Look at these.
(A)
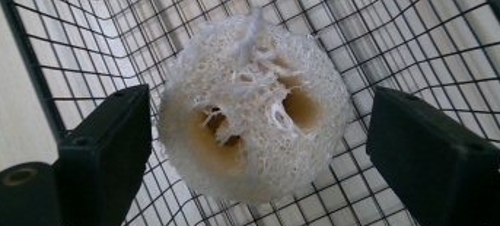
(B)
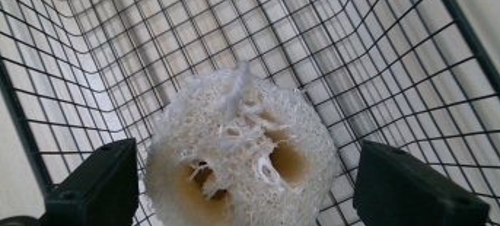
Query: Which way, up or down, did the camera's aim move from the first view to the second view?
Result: up
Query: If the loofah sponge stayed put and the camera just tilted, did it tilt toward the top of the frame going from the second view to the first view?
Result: no
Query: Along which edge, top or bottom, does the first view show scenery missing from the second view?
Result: bottom
